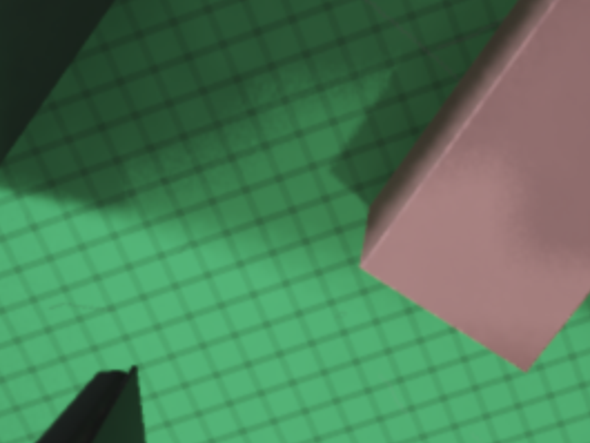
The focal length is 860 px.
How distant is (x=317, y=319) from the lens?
0.21m

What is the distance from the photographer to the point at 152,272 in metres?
0.21

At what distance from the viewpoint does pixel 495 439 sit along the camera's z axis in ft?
0.71

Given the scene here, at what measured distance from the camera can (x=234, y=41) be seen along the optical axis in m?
0.19

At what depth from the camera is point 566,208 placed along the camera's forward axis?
15.7 centimetres

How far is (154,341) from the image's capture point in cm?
21.7

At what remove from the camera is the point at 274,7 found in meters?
0.18

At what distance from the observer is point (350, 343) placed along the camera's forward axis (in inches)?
8.30

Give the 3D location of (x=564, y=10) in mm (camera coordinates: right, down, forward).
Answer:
(47, -37, 144)
